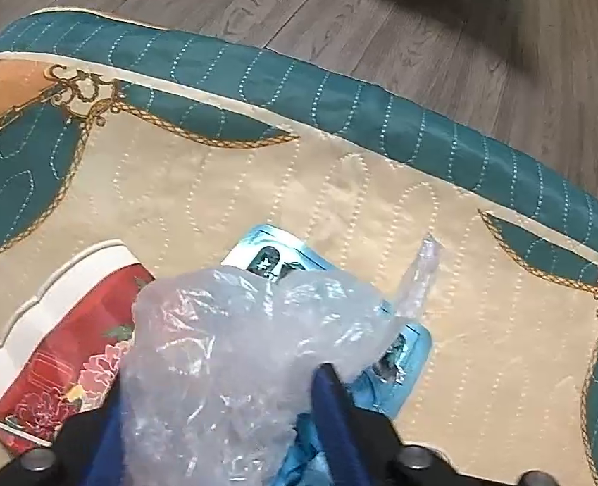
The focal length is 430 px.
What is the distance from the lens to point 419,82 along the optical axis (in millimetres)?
568

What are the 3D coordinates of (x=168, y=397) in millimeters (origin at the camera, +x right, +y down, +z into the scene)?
(-31, 38, 98)

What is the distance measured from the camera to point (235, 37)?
21.41 inches

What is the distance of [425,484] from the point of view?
69mm

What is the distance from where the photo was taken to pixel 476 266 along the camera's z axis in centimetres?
20.1

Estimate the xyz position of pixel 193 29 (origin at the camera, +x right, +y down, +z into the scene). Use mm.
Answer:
(-136, -301, 540)

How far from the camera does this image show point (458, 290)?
197 millimetres

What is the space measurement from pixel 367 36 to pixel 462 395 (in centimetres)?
55.0

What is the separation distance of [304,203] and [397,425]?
0.11 metres

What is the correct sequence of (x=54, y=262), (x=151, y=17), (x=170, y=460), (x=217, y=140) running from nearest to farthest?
1. (x=170, y=460)
2. (x=54, y=262)
3. (x=217, y=140)
4. (x=151, y=17)

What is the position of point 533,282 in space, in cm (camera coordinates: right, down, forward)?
(12.4, 1.8, 20.2)

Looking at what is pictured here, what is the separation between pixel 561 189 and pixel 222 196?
18.8 cm

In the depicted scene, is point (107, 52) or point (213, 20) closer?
point (107, 52)

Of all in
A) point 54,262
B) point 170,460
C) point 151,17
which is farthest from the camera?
point 151,17

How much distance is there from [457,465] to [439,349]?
55mm

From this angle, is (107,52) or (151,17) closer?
(107,52)

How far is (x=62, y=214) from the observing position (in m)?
0.18

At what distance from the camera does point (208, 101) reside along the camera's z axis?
0.20 m

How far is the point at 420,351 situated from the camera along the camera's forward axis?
180 mm

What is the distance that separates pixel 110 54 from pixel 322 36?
434 millimetres

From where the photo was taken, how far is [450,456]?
171mm

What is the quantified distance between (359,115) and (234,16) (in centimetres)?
45.2

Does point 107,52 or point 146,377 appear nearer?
point 146,377
